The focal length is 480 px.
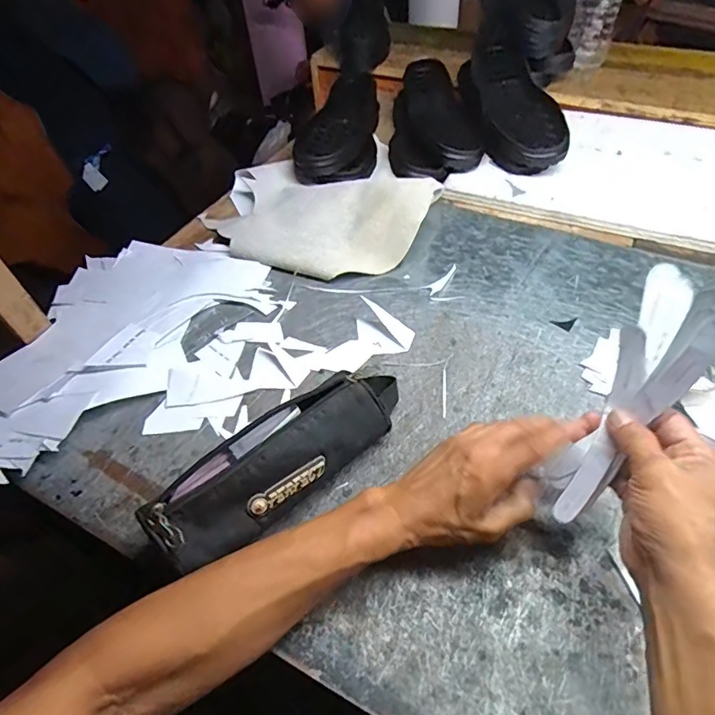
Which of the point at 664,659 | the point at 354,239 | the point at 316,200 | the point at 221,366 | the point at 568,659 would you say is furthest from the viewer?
the point at 316,200

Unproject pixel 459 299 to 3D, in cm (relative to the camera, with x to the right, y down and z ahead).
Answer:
(12.7, -7.2, 60.3)

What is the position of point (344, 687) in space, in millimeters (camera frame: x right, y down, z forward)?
(-9, 229, 335)

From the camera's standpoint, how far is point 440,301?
604mm

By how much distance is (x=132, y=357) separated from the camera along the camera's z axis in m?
0.536

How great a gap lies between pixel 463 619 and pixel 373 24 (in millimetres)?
1115

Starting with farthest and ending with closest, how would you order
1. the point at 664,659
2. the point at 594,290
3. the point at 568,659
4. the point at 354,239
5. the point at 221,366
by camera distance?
the point at 354,239 > the point at 594,290 > the point at 221,366 > the point at 568,659 > the point at 664,659

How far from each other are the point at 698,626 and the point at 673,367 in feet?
0.522

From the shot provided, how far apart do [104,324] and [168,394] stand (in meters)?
0.136

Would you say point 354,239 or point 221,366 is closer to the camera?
point 221,366

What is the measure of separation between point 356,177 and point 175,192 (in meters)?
1.213

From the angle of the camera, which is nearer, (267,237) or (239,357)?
(239,357)

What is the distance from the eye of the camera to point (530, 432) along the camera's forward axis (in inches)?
14.58

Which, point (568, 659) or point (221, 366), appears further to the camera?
point (221, 366)

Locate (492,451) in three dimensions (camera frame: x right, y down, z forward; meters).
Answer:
(0.102, 0.071, 0.366)

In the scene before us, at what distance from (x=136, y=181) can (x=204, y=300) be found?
45.74 inches

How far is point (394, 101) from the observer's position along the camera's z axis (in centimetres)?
93.6

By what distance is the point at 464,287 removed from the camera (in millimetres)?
620

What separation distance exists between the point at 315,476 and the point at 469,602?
0.505 ft

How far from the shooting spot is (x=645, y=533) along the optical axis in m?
0.299

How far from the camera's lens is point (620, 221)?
0.693 meters

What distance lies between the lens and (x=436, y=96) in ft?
2.952

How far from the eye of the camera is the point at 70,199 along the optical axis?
126.5 centimetres
